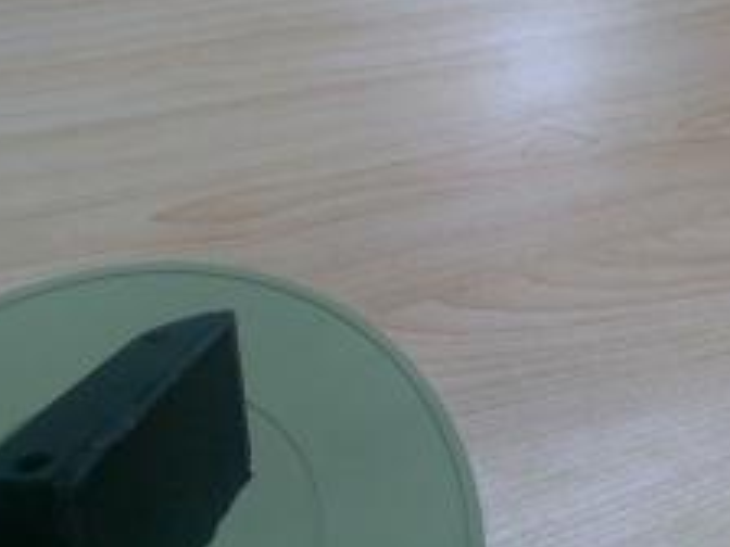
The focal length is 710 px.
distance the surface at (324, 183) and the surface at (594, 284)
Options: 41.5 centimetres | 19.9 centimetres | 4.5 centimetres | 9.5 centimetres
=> 9.5 centimetres
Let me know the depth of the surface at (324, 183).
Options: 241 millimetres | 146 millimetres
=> 241 millimetres
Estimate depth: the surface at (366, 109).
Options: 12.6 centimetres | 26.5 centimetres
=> 26.5 centimetres
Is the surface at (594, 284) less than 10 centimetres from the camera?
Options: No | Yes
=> No
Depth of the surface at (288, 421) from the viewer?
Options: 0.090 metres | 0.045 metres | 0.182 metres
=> 0.182 metres
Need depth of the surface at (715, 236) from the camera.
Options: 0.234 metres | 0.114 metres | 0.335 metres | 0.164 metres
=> 0.234 metres
